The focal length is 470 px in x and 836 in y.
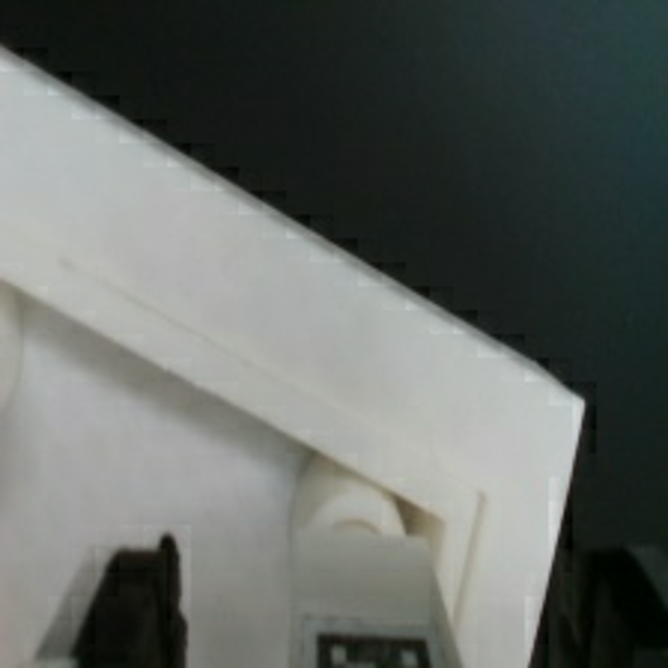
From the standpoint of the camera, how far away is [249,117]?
0.440ft

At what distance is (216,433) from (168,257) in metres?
0.04

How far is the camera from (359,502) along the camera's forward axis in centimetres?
12.0

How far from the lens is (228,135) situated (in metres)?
0.13

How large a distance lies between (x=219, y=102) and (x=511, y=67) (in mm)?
84

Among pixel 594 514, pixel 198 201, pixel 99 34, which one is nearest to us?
pixel 198 201

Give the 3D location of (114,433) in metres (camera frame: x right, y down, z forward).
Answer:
(-0.066, 0.017, 0.140)

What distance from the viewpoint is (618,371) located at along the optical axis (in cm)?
14.7

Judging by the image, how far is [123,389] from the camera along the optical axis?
0.14 metres

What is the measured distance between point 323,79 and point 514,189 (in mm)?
59

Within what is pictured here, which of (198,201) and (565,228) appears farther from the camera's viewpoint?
(565,228)

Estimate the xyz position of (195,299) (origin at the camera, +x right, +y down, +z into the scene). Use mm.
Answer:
(-33, -4, 110)

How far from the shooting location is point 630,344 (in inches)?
5.76

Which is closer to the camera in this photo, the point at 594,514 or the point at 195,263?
the point at 195,263

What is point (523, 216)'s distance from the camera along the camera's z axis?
0.462 ft

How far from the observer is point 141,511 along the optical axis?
0.468 feet

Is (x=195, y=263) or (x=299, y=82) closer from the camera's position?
(x=195, y=263)

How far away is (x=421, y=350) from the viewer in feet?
0.37

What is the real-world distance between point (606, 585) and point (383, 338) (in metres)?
0.05

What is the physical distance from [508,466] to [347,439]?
40 mm

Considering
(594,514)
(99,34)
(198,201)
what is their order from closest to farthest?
1. (198,201)
2. (99,34)
3. (594,514)

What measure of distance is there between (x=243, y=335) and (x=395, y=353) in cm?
3.6

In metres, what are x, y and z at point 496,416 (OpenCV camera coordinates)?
(0.039, 0.012, 0.116)
